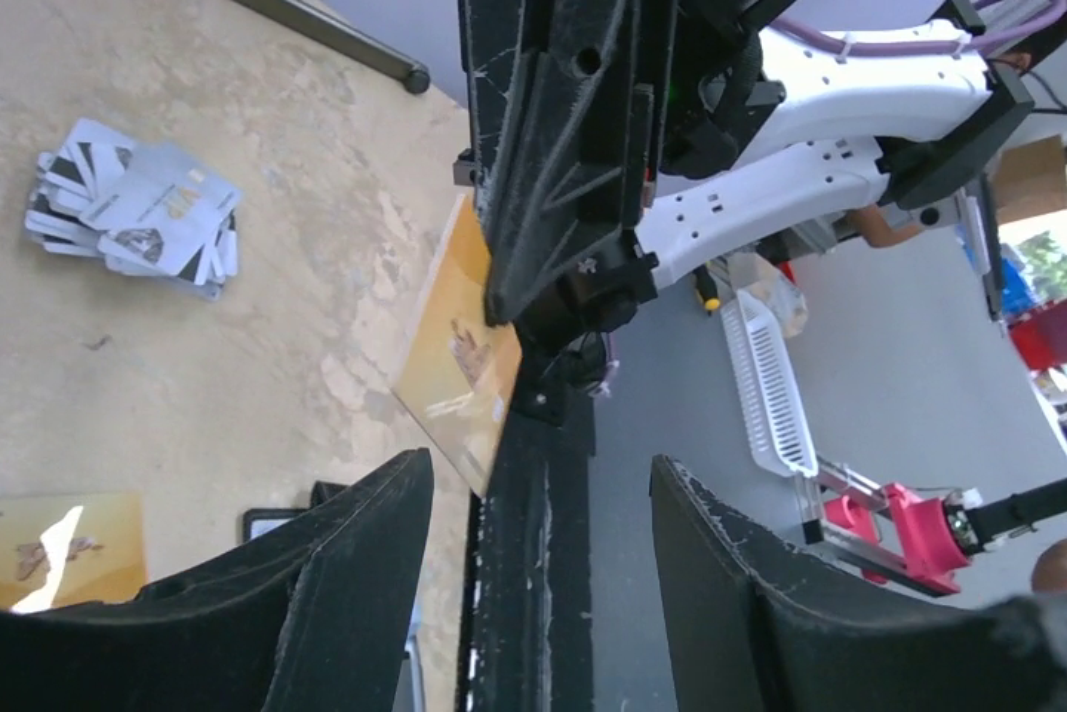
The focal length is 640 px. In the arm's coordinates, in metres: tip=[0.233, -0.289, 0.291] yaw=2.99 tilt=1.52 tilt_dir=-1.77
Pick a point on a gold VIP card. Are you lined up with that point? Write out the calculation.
Gold VIP card: at (455, 378)
Going straight down, the gripper lands at: (187, 666)
Offset right in the image ≈ -0.013 m (measured in the arm's xy plane; from this camera angle, the point appears right of the landing spot)
Offset up in the image ≈ 0.030 m
Image right, in the arm's axes = (cos(yaw), sin(yaw)) = (cos(2.99), sin(2.99)) = (-0.989, 0.151)
Image up, in the arm's axes = (-sin(yaw), cos(yaw)) = (-0.151, -0.989)
Move = offset right × image right + offset up × image up = -0.013 × (-0.989, 0.151) + 0.030 × (-0.151, -0.989) = (0.008, -0.032) m
New position = tip + move = (0.233, -0.289) + (0.008, -0.032) = (0.241, -0.321) m
Length of the move = √(0.008² + (-0.032)²) = 0.033 m
Lined up (within 0.02 m)? 0.033 ≥ 0.02, so no
